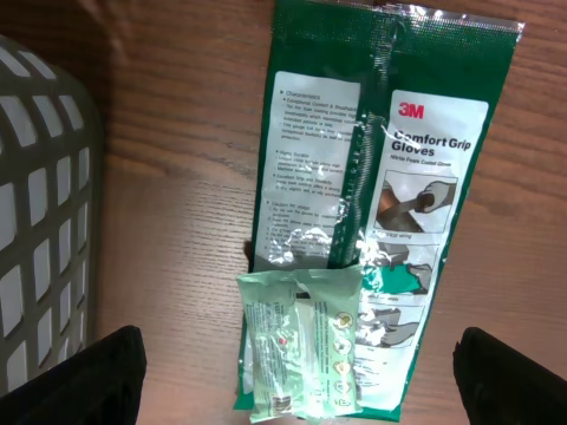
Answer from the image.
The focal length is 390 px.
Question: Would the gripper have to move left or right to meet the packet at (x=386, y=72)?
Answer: Right, that's it.

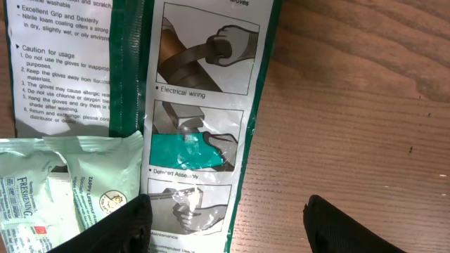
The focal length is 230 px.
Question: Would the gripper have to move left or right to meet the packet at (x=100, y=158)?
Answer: Left, that's it.

